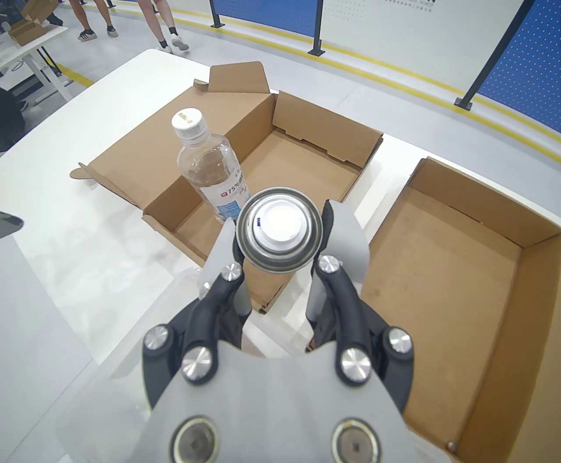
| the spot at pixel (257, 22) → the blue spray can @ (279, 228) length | 3.248 m. |
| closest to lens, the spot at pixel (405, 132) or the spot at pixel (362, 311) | The spot at pixel (362, 311). |
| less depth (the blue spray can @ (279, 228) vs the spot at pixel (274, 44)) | The blue spray can @ (279, 228). |
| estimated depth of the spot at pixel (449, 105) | 1.649 m. |
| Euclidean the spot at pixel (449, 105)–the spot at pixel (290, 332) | 2.244 m. |
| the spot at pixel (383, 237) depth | 0.322 m. |
